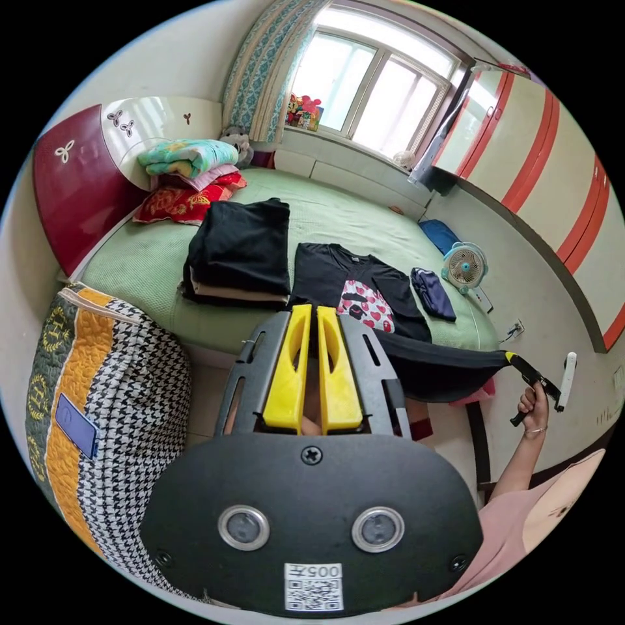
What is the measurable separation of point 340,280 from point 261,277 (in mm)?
382

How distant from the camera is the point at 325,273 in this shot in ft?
2.597

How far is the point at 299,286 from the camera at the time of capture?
699mm

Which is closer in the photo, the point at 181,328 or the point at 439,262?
the point at 181,328

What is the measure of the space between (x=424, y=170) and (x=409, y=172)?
13.22 inches

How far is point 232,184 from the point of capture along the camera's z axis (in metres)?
0.919

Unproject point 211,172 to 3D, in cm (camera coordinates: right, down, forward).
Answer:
(-61.8, -84.1, 77.2)

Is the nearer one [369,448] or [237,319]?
[369,448]

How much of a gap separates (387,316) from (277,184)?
58.34 inches

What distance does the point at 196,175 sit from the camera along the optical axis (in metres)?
0.640

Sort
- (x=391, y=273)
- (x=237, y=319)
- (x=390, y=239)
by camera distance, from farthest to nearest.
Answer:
(x=390, y=239) > (x=391, y=273) > (x=237, y=319)

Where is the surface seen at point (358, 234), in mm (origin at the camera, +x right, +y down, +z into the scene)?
(283, -546, 1142)

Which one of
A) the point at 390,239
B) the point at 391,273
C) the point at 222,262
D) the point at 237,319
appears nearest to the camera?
the point at 222,262

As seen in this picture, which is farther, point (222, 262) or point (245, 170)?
point (245, 170)

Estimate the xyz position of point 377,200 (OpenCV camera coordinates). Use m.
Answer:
(0.798, -1.489, 2.021)

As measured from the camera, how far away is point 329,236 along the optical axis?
0.993 m

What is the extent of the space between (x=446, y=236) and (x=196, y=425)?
2.728 metres

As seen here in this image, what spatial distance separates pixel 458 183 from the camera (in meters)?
1.479

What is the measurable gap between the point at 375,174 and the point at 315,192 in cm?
94.2

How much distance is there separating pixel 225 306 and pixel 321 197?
1.424m

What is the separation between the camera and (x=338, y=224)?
45.37 inches

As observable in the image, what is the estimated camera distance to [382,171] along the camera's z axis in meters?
1.712

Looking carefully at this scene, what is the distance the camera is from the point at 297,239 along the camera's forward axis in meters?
0.873
